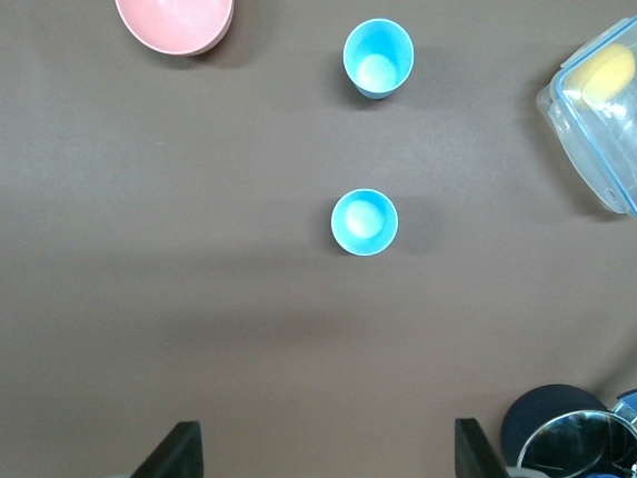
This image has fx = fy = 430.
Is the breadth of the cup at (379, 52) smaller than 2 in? No
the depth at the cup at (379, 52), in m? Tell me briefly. Relative to the camera, the cup at (379, 52) sits at a depth of 0.530 m.
